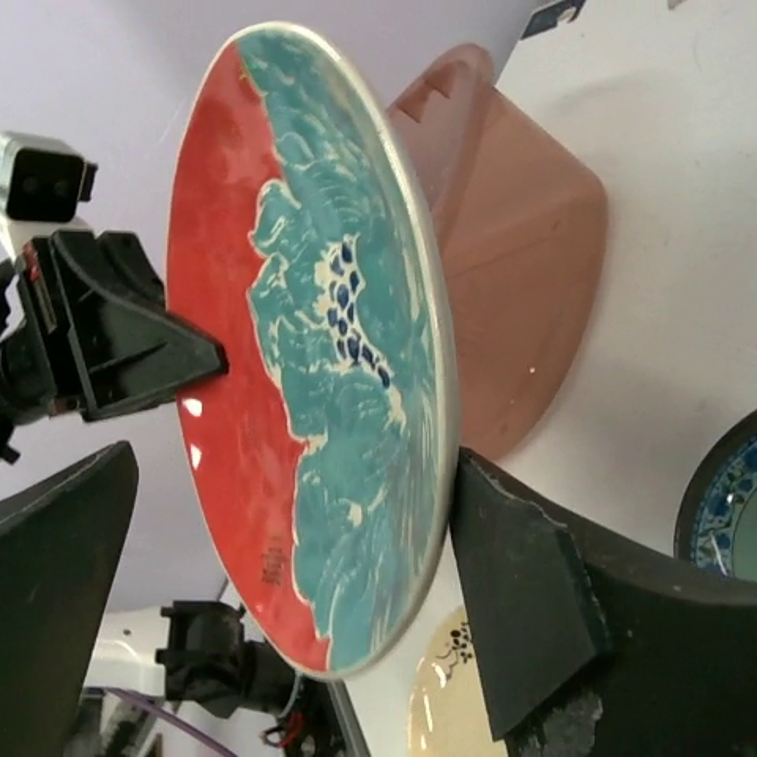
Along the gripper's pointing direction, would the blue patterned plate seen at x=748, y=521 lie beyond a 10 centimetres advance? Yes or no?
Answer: No
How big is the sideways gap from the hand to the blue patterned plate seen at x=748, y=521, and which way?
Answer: Taken left-right from the claw, the blue patterned plate seen at x=748, y=521 is located 21.5 centimetres to the right.
